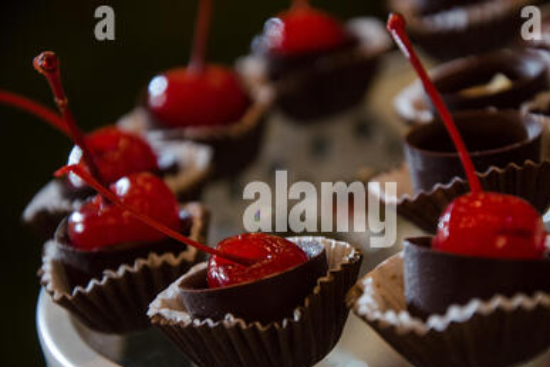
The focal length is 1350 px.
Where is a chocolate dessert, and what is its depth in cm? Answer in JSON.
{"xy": [479, 141], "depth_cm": 31.2}
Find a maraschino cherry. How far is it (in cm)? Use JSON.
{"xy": [223, 256], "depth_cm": 27.3}
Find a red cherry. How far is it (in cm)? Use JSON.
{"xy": [475, 206], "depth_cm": 25.7}
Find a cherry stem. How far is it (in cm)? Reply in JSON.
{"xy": [139, 214], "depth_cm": 28.3}
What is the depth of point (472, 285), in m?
0.251
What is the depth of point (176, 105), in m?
0.411
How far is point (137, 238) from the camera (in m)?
0.311
